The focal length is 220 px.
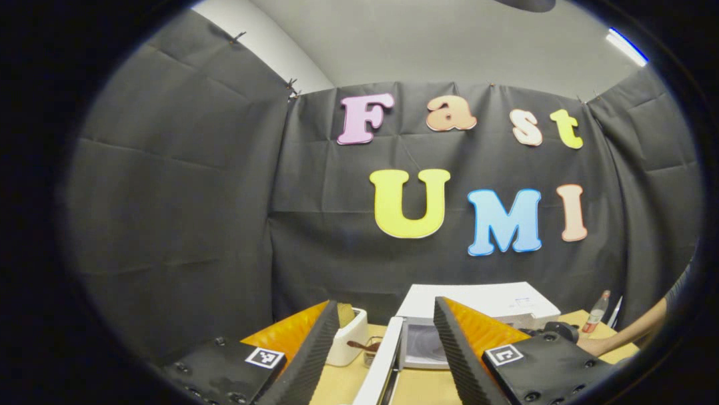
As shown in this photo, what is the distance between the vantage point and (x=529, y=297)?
0.406m

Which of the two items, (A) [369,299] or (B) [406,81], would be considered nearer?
(A) [369,299]

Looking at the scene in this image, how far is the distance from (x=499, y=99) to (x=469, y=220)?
81.4cm

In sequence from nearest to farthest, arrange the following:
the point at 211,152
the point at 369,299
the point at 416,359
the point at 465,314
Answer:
the point at 465,314 → the point at 416,359 → the point at 211,152 → the point at 369,299

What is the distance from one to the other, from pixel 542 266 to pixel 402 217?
2.415 ft

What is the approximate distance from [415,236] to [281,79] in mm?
1304

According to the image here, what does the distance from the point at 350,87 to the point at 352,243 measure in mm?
1032

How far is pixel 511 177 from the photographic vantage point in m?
0.794

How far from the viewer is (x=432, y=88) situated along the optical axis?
991mm

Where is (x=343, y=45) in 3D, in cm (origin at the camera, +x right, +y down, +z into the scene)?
(-28.8, -220.5, 196.6)

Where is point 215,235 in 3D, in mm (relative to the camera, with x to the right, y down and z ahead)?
(-568, 142, 689)

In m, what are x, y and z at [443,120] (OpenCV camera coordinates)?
(0.411, -0.473, 0.937)

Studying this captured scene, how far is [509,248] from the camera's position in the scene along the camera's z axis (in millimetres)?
735

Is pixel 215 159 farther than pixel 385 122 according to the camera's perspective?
No

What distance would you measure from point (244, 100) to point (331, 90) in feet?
1.828

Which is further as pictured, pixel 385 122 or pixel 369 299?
pixel 385 122

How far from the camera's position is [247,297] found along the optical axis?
757 mm

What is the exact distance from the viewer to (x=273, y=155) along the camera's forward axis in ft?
3.422

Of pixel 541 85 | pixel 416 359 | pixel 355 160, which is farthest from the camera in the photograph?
pixel 541 85

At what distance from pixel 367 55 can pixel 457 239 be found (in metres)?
2.611

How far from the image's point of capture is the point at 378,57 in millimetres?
2071

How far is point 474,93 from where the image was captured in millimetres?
917

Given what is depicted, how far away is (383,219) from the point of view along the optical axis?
34.94 inches
